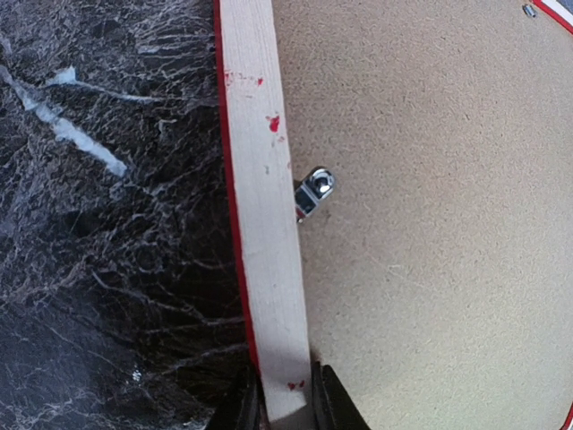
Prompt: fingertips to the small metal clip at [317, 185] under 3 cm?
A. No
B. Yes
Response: A

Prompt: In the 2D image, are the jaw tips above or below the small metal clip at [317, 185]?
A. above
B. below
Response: B

